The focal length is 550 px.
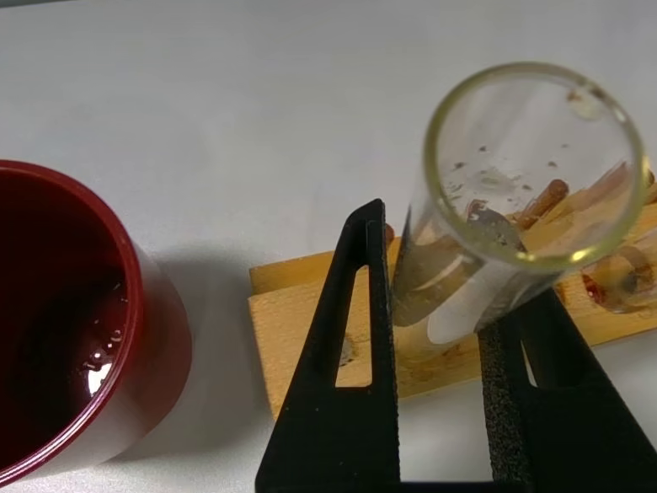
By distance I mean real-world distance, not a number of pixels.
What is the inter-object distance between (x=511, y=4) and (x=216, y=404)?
0.24 m

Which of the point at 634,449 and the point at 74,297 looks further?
the point at 74,297

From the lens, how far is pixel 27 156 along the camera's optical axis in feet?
0.81

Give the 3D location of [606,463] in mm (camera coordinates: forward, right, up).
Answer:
(67, 36, -28)

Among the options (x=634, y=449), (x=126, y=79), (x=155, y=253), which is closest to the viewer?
(x=634, y=449)

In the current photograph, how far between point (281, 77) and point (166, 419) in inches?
6.24

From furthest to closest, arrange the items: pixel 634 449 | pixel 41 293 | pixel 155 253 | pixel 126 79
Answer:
pixel 126 79 → pixel 155 253 → pixel 41 293 → pixel 634 449

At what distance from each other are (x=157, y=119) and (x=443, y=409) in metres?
0.18

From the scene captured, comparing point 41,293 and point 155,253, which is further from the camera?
point 155,253

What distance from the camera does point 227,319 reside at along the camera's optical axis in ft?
0.74

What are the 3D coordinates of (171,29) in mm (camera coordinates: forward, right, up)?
(268, -75, 105)

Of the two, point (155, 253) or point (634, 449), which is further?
point (155, 253)

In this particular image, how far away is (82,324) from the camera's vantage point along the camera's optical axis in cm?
21.9

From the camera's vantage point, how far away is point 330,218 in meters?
0.24

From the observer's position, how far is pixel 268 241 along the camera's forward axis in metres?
0.24

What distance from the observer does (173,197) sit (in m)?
0.24

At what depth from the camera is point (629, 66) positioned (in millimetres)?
268

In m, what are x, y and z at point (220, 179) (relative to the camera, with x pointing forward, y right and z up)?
(0.245, -0.047, 0.030)

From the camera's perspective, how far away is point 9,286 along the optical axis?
200 mm

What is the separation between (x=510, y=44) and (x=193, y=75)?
0.521ft

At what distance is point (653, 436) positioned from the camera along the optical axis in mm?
213

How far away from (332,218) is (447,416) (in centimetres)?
9.6

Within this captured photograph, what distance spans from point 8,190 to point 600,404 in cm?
15.5
